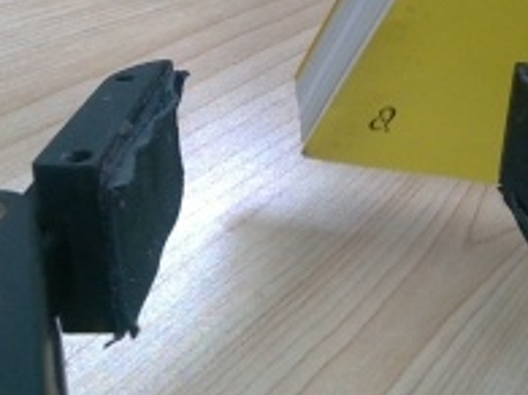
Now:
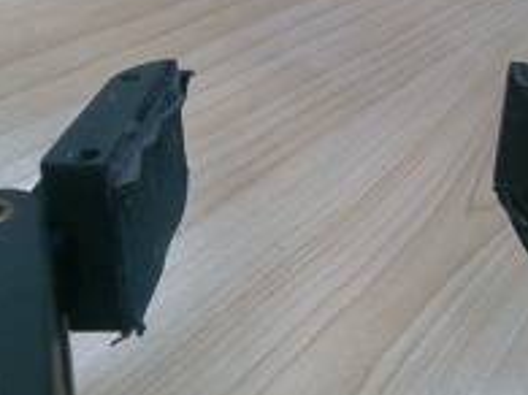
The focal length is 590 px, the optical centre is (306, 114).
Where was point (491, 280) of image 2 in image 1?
[494, 317]
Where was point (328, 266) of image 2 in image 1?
[315, 314]
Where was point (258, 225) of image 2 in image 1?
[239, 275]
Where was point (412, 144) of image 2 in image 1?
[405, 178]
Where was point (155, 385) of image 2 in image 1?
out of view
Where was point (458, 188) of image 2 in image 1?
[456, 220]
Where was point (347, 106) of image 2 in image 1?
hidden
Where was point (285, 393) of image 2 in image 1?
out of view
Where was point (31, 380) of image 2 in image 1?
on the gripper
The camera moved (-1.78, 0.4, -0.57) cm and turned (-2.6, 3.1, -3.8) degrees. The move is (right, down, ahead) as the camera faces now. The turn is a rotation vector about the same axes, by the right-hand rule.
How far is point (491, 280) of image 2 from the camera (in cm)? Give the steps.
Same point in image 1: (494, 317)
Lens distortion: small
With the camera's turn undone = (494, 317) rotated by (2.6, -3.1, 3.8) degrees = (444, 295)
Disparity in x = 444 - 491 = -47 px
Pixels from centre = 444 - 306 = 138 px
Depth = (focal length · move right - pixels from centre · move ahead) / disparity = (590 · (-1.78) - 138 · (-0.57)) / (-47) = (-1050.2 - (-78.66)) / (-47) = -971.54 / (-47) = 20.7 cm
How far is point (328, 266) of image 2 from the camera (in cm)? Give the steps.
Same point in image 1: (315, 314)
Lens distortion: small
With the camera's turn undone = (315, 314) rotated by (2.6, -3.1, 3.8) degrees = (271, 284)
Disparity in x = 271 - 328 = -57 px
Pixels from centre = 271 - 306 = -35 px
Depth = (focal length · move right - pixels from centre · move ahead) / disparity = (590 · (-1.78) - (-35) · (-0.57)) / (-57) = (-1050.2 - 19.95) / (-57) = -1070.15 / (-57) = 18.8 cm
